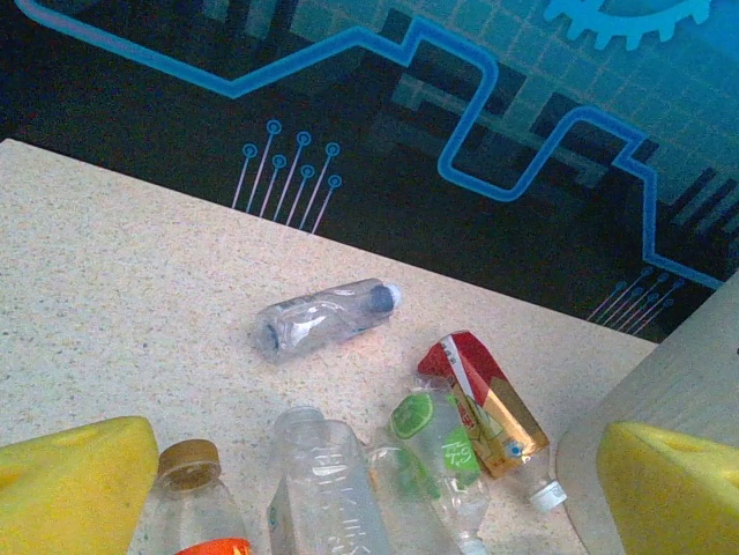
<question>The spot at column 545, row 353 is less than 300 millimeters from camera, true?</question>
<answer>No.</answer>
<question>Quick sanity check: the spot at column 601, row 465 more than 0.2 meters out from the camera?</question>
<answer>No.</answer>
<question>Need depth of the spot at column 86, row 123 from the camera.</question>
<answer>50.7 centimeters.</answer>
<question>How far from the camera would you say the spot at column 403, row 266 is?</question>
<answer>65.8 centimeters.</answer>
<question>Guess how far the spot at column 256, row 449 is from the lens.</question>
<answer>36.4 centimeters.</answer>
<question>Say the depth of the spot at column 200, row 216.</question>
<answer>54.8 centimeters.</answer>
